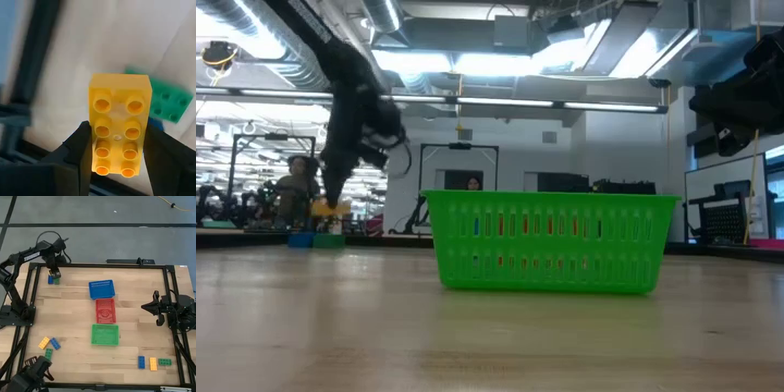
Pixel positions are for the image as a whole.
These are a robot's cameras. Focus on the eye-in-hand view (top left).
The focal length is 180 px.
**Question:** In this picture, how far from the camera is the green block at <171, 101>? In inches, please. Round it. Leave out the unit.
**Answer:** 6

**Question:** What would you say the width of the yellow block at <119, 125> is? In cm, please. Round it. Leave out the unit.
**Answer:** 3

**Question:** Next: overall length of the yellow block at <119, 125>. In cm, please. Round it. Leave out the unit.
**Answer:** 6

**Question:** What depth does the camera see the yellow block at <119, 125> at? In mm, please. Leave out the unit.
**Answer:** 95

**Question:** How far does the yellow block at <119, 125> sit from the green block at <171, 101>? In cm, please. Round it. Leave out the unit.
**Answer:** 8

